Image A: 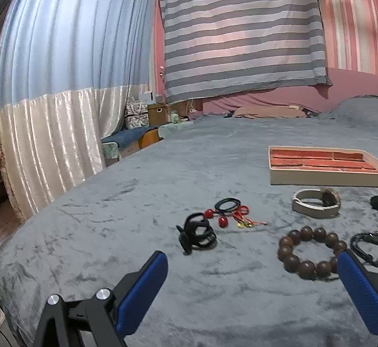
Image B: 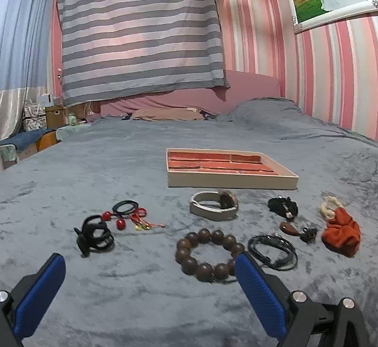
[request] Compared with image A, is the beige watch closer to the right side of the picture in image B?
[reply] no
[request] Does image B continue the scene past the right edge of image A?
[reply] yes
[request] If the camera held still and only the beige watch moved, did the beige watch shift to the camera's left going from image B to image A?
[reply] no
